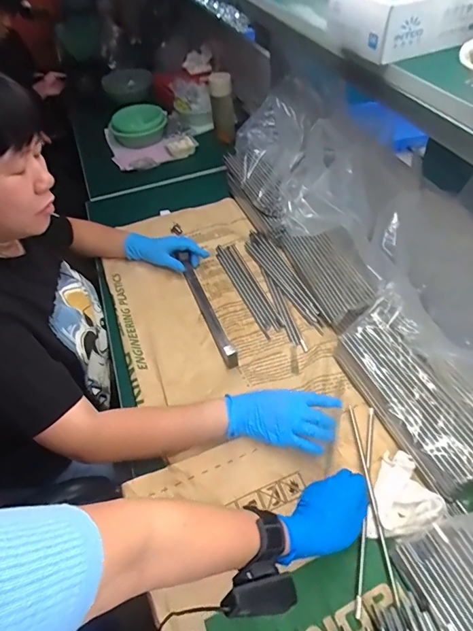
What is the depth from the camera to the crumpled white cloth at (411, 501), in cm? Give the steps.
Opposite edges: (400, 450), (400, 541)
Actual size parallel to the image plane ≈ 12.6 cm
Size in pixels = 541 - 450 = 91 px
Focal length ≈ 410 px
Depth = focal length × actual size / size in pixels = 410 × 12.6 / 91 = 56.8 cm
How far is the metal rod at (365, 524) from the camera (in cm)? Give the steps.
Opposite edges: (371, 409), (358, 620)
Actual size parallel to the image plane ≈ 30.0 cm
Size in pixels = √((371 - 358)² + (620 - 409)²) = 211 px
Depth = focal length × actual size / size in pixels = 410 × 30.0 / 211 = 58.3 cm
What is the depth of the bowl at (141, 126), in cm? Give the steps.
Opposite edges: (108, 126), (166, 126)
Actual size parallel to the image plane ≈ 19.0 cm
Size in pixels = 166 - 108 = 58 px
Depth = focal length × actual size / size in pixels = 410 × 19.0 / 58 = 134.3 cm
